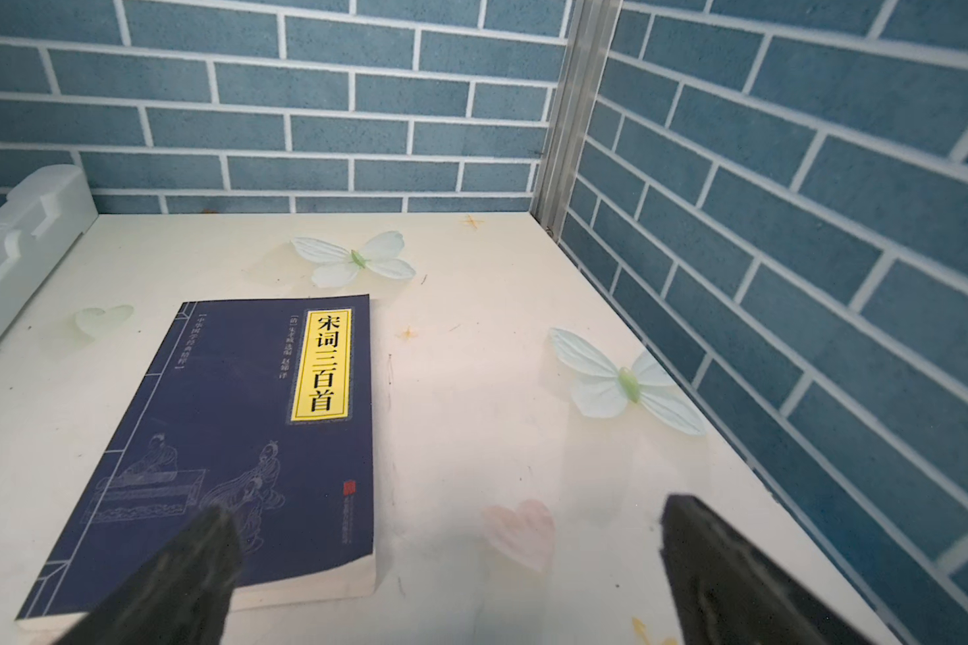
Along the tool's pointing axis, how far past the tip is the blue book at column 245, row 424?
118 millimeters
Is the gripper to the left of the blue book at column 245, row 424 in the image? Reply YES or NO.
NO
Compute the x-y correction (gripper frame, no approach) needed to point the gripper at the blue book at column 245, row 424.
left 108 millimeters, down 94 millimeters
